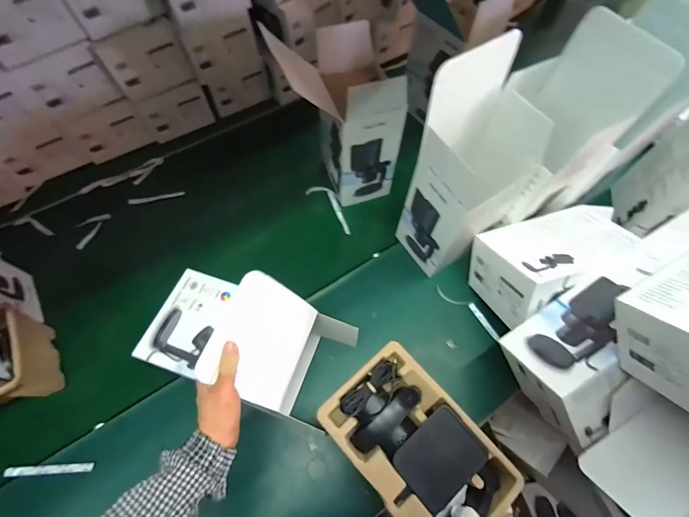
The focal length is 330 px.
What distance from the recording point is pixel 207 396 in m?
0.377

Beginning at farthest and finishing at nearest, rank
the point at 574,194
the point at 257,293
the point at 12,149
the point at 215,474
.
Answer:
the point at 12,149 > the point at 574,194 > the point at 257,293 > the point at 215,474

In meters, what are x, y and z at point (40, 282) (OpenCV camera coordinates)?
(-0.633, 0.050, 0.698)

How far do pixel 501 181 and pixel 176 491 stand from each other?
573mm

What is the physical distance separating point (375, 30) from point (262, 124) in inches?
16.09

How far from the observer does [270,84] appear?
0.921m

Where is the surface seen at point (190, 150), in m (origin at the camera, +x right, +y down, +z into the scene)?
(-0.390, -0.273, 0.848)

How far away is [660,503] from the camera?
15.26 inches

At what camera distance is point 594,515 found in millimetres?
614

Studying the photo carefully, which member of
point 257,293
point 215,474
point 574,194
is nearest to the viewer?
point 215,474

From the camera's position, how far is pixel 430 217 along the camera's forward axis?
555 mm

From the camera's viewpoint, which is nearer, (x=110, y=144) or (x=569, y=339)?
(x=569, y=339)

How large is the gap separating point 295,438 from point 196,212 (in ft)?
1.924

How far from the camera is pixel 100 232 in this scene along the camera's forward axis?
0.756 m

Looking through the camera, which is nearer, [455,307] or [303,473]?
[303,473]

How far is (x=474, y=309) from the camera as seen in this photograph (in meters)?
0.643

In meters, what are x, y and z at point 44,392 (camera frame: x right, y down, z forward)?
(-0.490, 0.218, 0.546)

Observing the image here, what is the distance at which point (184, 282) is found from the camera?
54.9 centimetres

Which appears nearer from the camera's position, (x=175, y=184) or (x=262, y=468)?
(x=262, y=468)

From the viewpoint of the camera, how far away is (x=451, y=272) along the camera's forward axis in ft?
2.203

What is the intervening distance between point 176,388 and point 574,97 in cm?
80.5

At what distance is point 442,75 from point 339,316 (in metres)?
0.416
